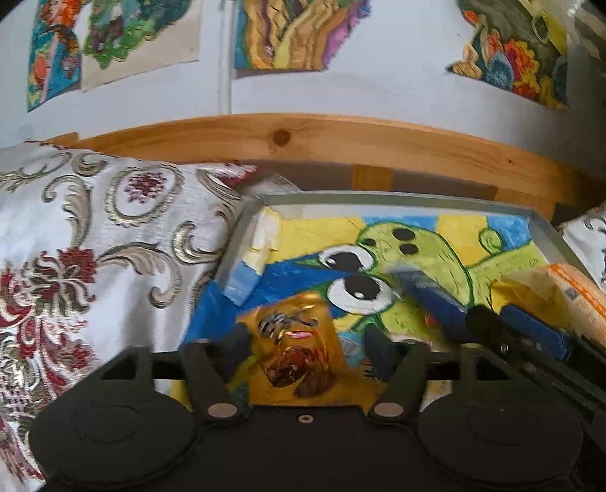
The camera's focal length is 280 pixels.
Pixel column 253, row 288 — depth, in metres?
0.236
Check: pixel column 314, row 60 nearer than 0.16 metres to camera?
No
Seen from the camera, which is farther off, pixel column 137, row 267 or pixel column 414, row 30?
pixel column 414, row 30
